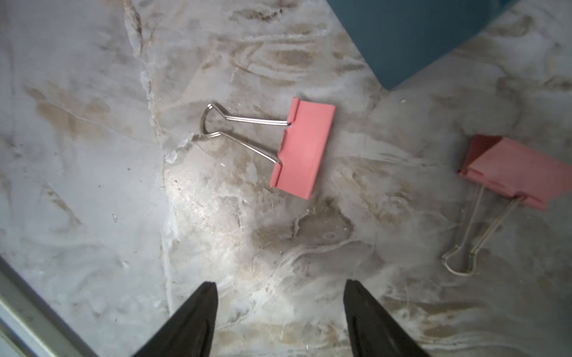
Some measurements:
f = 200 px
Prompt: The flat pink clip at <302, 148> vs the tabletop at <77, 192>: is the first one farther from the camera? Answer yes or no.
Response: no

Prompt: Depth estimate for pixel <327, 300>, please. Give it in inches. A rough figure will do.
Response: 5 inches

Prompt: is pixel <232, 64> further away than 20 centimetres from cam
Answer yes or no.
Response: no

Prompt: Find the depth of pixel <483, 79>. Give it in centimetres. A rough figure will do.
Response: 12 centimetres

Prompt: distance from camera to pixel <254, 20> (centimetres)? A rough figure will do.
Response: 12 centimetres

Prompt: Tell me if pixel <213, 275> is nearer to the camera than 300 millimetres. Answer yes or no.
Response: yes

